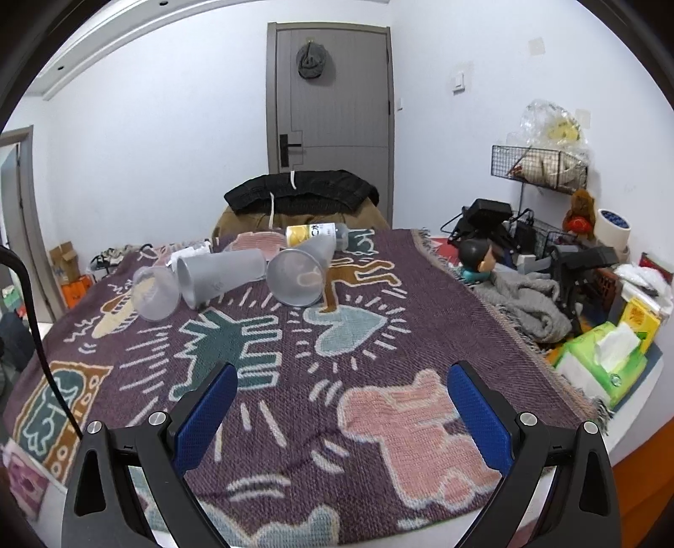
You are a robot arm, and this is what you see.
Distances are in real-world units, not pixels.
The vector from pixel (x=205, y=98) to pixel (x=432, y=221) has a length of 1741 mm.
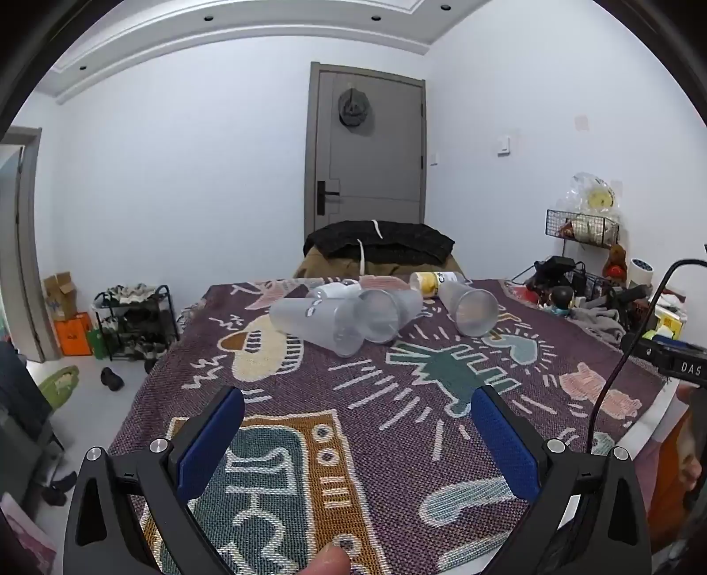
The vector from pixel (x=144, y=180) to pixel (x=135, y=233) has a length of 389 mm.
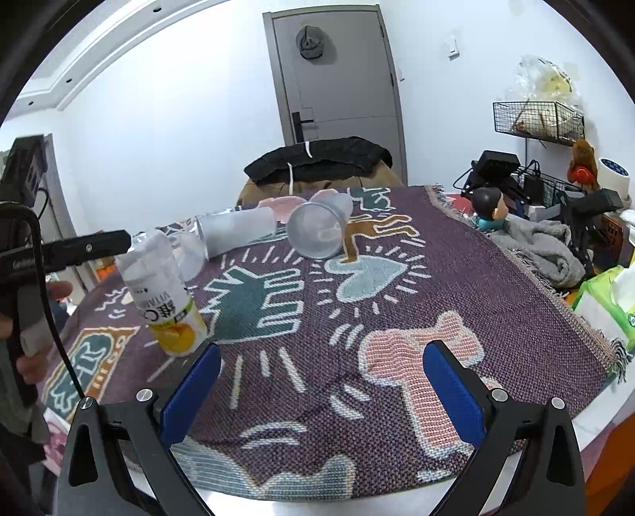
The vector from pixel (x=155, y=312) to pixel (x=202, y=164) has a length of 1862 mm.
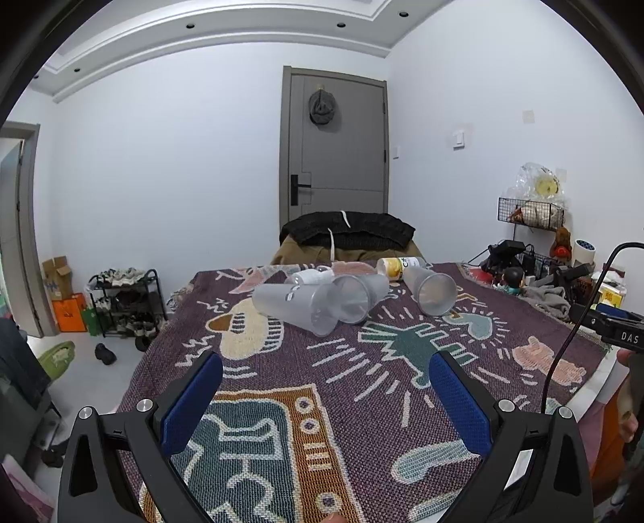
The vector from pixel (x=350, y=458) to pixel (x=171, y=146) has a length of 2057 mm.
